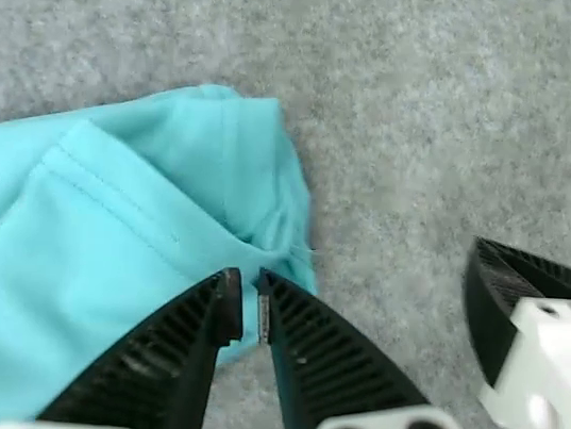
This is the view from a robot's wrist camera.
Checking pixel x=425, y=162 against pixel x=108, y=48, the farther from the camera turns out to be pixel x=425, y=162.
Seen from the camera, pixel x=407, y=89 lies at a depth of 23.1 centimetres.
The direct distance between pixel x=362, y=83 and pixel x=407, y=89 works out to 2.4 centimetres.
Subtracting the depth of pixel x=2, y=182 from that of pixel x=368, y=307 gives 6.0 centimetres.
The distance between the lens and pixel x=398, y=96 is 23.0 centimetres.
